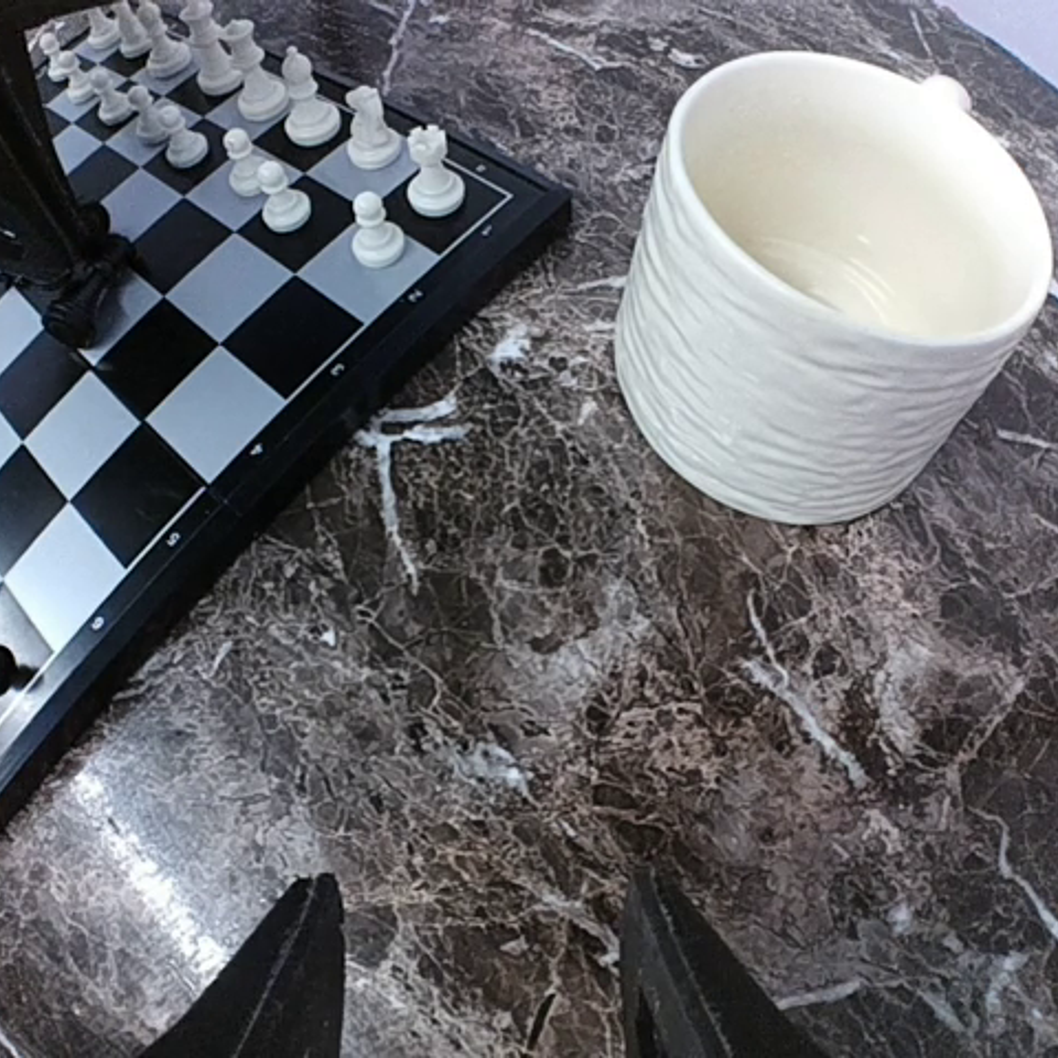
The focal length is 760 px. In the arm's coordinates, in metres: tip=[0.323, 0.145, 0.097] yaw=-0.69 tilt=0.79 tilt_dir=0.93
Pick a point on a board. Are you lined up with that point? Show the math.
Board: at (106, 472)
Where the gripper would land if lowered vertically: (502, 859)
Gap right in the image ≈ -0.113 m
Gap up in the image ≈ 0.101 m
Image right, in the arm's axes = (cos(yaw), sin(yaw)) = (cos(-0.69), sin(-0.69)) = (0.771, -0.637)
Image up, in the arm's axes = (-sin(yaw), cos(yaw)) = (0.637, 0.771)
Move = gap right · image right + gap up · image up = -0.113 · (0.771, -0.637) + 0.101 · (0.637, 0.771) = (-0.023, 0.150) m
Target = tip + move = (0.323, 0.145) + (-0.023, 0.150) = (0.300, 0.295) m
Distance to move = √((-0.023)² + 0.150²) = 0.152 m
Lined up (within 0.02 m)? 0.152 ≥ 0.02, so no
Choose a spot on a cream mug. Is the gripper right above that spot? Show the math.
Cream mug: at (840, 274)
Where the gripper would land if lowered vertically: (502, 859)
Gap right in the image ≈ 0.102 m
Gap up in the image ≈ 0.153 m
Image right, in the arm's axes = (cos(yaw), sin(yaw)) = (cos(-0.69), sin(-0.69)) = (0.771, -0.637)
Image up, in the arm's axes = (-sin(yaw), cos(yaw)) = (0.637, 0.771)
Move = gap right · image right + gap up · image up = 0.102 · (0.771, -0.637) + 0.153 · (0.637, 0.771) = (0.176, 0.053) m
Target = tip + move = (0.323, 0.145) + (0.176, 0.053) = (0.499, 0.198) m
Distance to move = √(0.176² + 0.053²) = 0.184 m
Lined up (within 0.02 m)? 0.184 ≥ 0.02, so no
